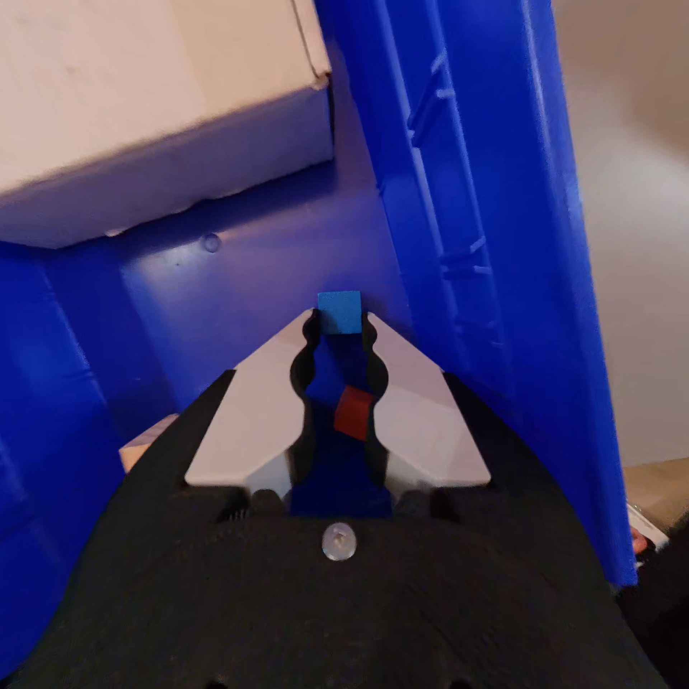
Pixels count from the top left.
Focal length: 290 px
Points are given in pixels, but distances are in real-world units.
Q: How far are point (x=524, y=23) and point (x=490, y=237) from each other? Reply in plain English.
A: As the crow flies, point (x=524, y=23) to point (x=490, y=237) is 39 mm.
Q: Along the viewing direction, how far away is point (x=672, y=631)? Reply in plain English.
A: The estimated depth of point (x=672, y=631) from the camera is 252 mm.
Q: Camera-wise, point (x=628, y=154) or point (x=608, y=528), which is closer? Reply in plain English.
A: From the camera's viewpoint, the closer of point (x=628, y=154) and point (x=608, y=528) is point (x=608, y=528).
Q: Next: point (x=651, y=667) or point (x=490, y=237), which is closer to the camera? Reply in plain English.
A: In the depth comparison of point (x=651, y=667) and point (x=490, y=237), the closer one is point (x=651, y=667).
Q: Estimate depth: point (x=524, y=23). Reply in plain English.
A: From the viewpoint of this photo, point (x=524, y=23) is 52 mm away.
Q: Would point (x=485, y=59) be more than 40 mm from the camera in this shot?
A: yes
